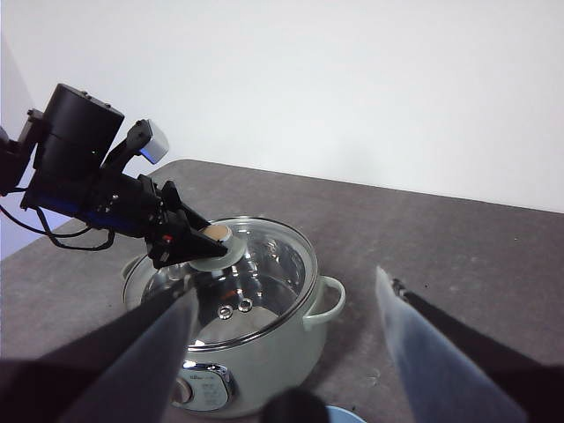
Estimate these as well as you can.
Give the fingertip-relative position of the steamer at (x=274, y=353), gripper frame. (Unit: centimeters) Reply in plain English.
Go 1.5 cm left, 22.0 cm down and 22.0 cm forward.
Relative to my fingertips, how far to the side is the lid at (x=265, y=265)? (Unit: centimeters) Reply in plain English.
Around 3.2 cm left.
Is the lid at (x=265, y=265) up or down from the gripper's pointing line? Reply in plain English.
To aim directly at the lid at (x=265, y=265), the end effector must shift, in its own frame, down.
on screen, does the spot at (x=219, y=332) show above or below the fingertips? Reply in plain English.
The spot at (x=219, y=332) appears below the fingertips in the image.
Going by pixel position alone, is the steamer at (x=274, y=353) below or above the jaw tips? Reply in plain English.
In the picture, the steamer at (x=274, y=353) is below the jaw tips.
